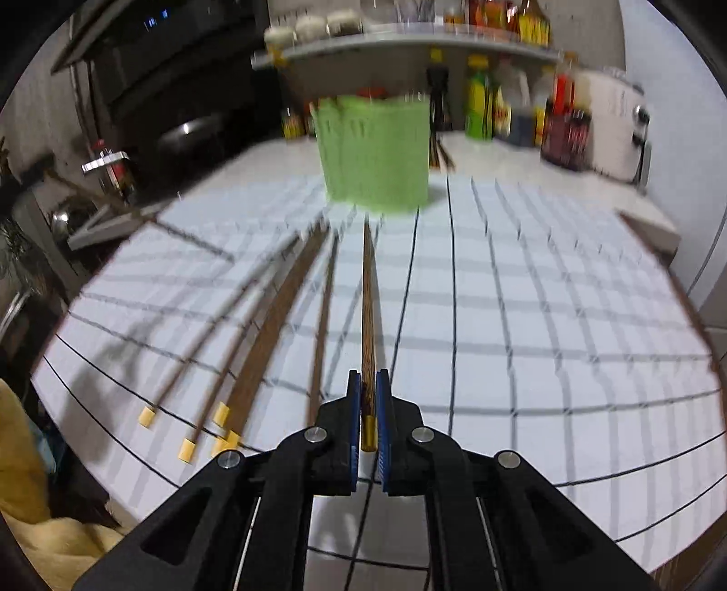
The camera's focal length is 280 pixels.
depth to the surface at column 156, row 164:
57.5 centimeters
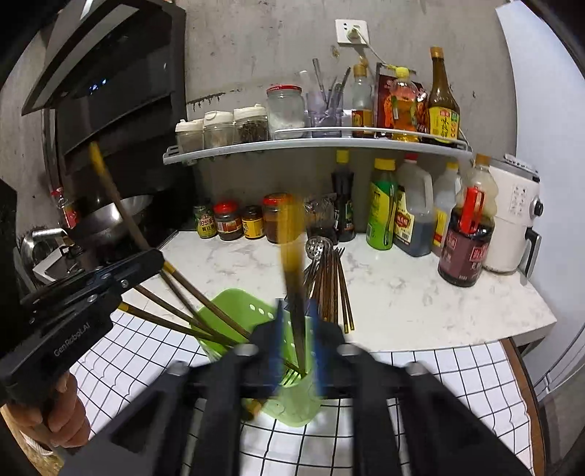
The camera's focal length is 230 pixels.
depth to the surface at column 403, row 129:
41.6 centimeters
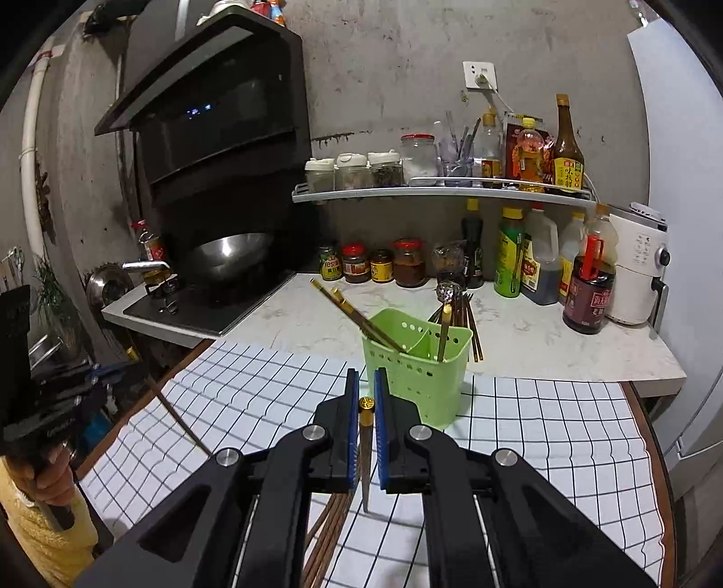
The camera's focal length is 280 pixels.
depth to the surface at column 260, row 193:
83.7 centimeters
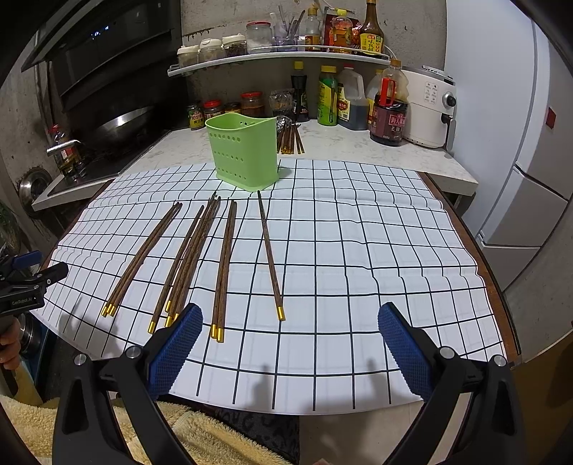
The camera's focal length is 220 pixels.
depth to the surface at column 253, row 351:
21.5 centimeters
